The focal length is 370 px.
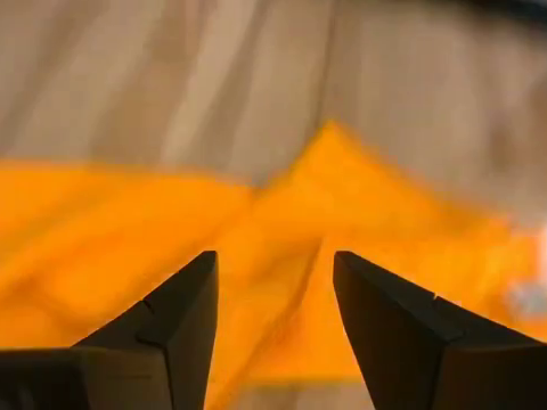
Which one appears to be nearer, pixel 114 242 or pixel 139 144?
pixel 114 242

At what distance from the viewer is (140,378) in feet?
0.145

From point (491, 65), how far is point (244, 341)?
0.332 metres

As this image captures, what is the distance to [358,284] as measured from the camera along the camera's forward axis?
9.1 centimetres

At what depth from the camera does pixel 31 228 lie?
183mm

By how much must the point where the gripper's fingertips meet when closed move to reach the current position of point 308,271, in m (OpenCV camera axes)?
(0.016, 0.018, 0.100)

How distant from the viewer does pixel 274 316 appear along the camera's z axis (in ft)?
0.636

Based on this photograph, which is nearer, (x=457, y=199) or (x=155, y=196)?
(x=155, y=196)

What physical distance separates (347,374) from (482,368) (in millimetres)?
151

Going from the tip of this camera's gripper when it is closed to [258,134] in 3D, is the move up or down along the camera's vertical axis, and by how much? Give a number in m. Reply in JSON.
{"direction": "up", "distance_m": 0.067}

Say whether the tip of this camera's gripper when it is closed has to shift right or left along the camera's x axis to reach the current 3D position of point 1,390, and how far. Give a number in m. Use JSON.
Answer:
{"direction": "left", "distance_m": 0.029}

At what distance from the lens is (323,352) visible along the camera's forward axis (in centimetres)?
19.2

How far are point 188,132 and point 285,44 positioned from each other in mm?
122

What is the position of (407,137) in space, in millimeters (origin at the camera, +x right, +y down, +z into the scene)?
(99, -51, 283)

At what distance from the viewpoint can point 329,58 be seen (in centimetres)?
30.6

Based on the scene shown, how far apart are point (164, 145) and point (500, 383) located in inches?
8.52

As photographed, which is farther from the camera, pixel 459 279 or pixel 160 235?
pixel 459 279

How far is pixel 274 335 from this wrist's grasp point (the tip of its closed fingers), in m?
0.094

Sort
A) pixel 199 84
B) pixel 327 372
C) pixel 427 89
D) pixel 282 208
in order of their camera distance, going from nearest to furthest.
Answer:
pixel 327 372 < pixel 282 208 < pixel 199 84 < pixel 427 89

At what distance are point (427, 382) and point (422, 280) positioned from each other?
0.555 feet

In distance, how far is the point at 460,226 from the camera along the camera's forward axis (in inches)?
9.82

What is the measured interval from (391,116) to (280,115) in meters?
0.088

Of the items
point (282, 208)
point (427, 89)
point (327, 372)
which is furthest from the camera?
point (427, 89)

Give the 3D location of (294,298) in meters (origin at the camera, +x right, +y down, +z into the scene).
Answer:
(0.011, 0.051, 0.201)

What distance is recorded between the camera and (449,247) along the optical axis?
0.777 ft

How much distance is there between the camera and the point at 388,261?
224 mm

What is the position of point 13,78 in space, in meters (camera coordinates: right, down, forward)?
(-0.170, -0.083, 0.230)
